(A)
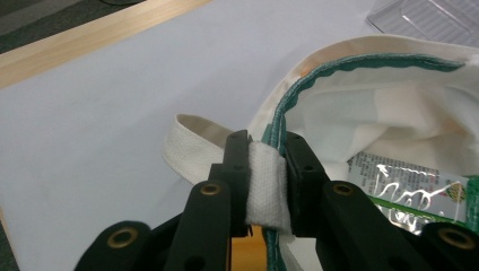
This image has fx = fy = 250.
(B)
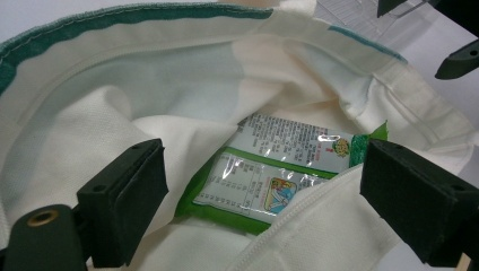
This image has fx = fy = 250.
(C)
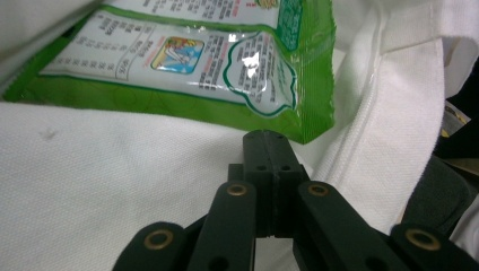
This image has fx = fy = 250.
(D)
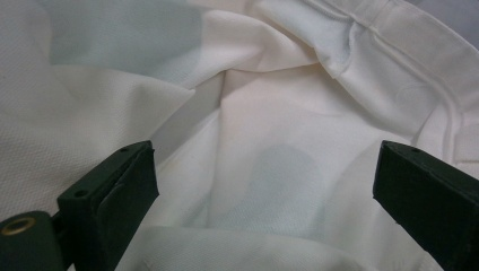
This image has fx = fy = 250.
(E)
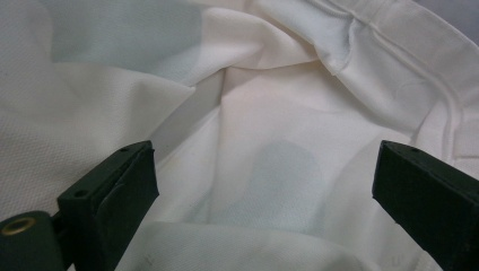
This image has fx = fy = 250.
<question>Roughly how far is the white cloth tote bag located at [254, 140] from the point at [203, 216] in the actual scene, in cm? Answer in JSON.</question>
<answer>{"value_cm": 5.9}</answer>
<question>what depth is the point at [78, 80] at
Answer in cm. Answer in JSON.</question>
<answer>{"value_cm": 11.8}</answer>
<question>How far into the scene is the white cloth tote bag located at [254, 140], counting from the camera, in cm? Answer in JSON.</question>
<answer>{"value_cm": 16.7}</answer>
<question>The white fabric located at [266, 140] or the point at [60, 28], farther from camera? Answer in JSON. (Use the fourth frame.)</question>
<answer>{"value": "white fabric located at [266, 140]"}</answer>
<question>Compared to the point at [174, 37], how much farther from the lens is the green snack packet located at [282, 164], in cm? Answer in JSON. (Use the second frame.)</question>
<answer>{"value_cm": 5.1}</answer>
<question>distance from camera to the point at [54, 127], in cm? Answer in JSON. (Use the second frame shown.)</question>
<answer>{"value_cm": 11.9}</answer>
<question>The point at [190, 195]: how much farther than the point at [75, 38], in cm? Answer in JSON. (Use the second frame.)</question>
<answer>{"value_cm": 7.1}</answer>
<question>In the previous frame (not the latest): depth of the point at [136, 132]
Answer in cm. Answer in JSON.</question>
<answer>{"value_cm": 13.1}</answer>
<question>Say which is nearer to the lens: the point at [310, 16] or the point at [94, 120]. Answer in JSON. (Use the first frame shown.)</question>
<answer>{"value": "point at [94, 120]"}</answer>
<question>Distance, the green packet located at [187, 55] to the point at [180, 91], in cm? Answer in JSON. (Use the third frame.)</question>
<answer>{"value_cm": 2.1}</answer>
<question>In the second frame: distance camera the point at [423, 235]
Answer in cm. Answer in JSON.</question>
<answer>{"value_cm": 6.9}</answer>
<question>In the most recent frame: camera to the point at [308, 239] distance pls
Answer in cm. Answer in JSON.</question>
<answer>{"value_cm": 12.8}</answer>
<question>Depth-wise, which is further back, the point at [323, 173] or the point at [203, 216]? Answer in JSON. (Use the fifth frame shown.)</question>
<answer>{"value": "point at [323, 173]"}</answer>
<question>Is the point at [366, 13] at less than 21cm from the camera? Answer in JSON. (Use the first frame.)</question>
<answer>{"value": false}</answer>
